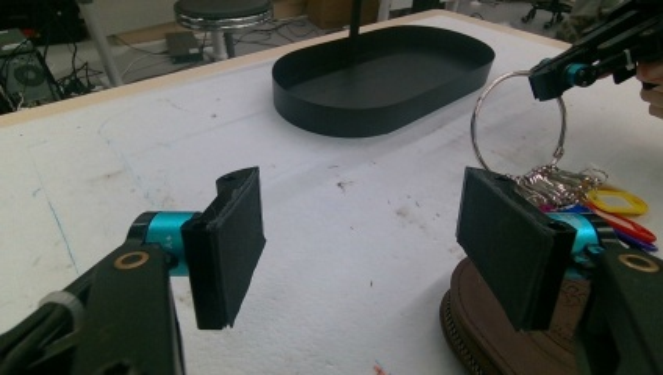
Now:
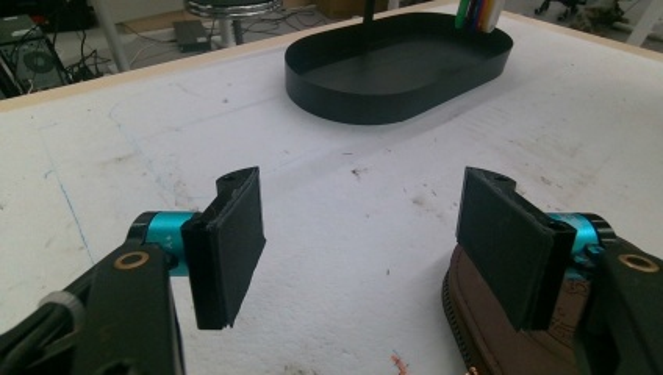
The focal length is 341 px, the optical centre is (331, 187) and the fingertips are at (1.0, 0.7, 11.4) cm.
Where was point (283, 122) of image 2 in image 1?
[270, 136]
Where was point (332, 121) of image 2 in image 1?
[318, 134]
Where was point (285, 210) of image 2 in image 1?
[271, 223]
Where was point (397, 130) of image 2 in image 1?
[382, 142]
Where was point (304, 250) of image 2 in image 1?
[289, 263]
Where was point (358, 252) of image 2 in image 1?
[343, 264]
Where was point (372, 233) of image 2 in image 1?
[357, 245]
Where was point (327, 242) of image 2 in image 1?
[312, 255]
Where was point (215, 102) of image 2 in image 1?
[203, 117]
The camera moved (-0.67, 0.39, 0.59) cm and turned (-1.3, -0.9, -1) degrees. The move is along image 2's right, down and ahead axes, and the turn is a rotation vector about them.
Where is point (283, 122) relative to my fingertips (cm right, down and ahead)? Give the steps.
Match in image 1: (270, 136)
Lens distortion: small
Corrected for the turn = (270, 136) rotated by (1.3, 0.9, 1) degrees = (276, 127)
Disparity in x = 276 - 283 = -7 px, too small to triangulate
Depth ≈ 30.2 cm
Right of the camera = (x - centre x) * depth / focal length = (283 - 331) * 30.2 / 341 = -4.3 cm
Down from the camera = (y - centre y) * depth / focal length = (122 - 187) * 30.2 / 341 = -5.8 cm
From the fingertips = (right, down, depth) - fingertips = (-4.3, -5.8, 30.2) - (1.0, 0.7, 11.4) = (-5.3, -6.5, 18.8) cm
Between the fingers? no
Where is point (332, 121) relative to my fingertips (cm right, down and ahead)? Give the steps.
Match in image 1: (318, 134)
Lens distortion: small
Corrected for the turn = (318, 134) rotated by (1.3, 0.9, 1) degrees = (324, 126)
Disparity in x = 324 - 332 = -8 px, too small to triangulate
Depth ≈ 30.7 cm
Right of the camera = (x - centre x) * depth / focal length = (332 - 331) * 30.7 / 341 = 0.1 cm
Down from the camera = (y - centre y) * depth / focal length = (121 - 187) * 30.7 / 341 = -5.9 cm
From the fingertips = (right, down, depth) - fingertips = (0.1, -5.9, 30.7) - (1.0, 0.7, 11.4) = (-0.9, -6.6, 19.3) cm
Between the fingers? no
